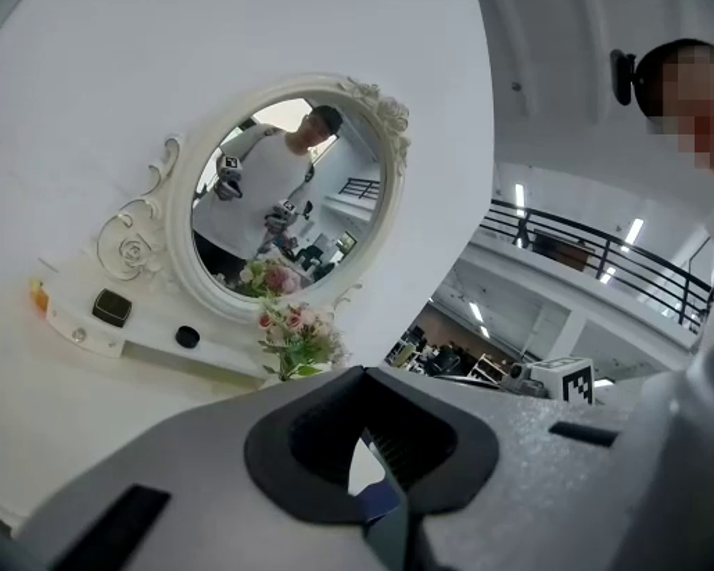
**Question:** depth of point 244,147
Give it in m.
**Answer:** Maybe 0.341 m.

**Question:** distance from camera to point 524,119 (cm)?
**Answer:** 247.2 cm or so.

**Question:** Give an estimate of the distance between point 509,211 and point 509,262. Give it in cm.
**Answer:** Around 110.0 cm.

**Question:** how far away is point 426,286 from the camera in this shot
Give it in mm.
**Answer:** Close to 990 mm.

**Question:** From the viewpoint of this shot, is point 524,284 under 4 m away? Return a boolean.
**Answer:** true

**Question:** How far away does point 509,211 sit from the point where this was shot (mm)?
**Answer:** Approximately 2836 mm.

